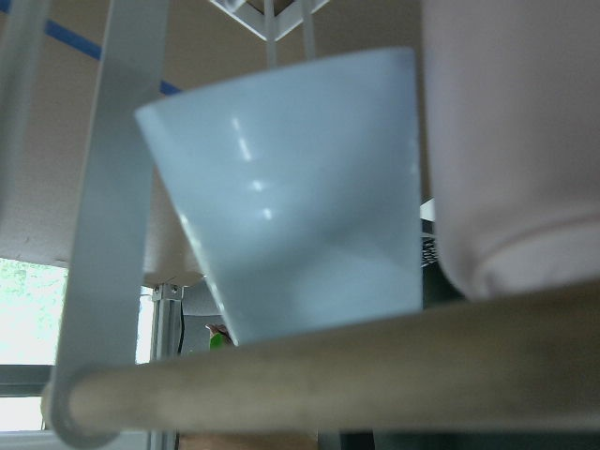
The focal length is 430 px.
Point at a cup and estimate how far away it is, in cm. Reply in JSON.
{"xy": [288, 166], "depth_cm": 8.9}
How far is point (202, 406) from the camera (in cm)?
6.6
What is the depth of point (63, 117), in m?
0.272
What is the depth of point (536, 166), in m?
0.138
